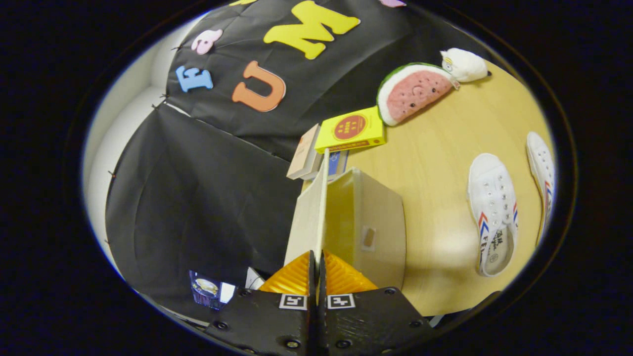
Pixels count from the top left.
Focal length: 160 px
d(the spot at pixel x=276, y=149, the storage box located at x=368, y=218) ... 106.0 centimetres.
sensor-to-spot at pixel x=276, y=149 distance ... 113.8 centimetres.
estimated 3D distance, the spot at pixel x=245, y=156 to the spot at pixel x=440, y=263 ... 121.6 centimetres.
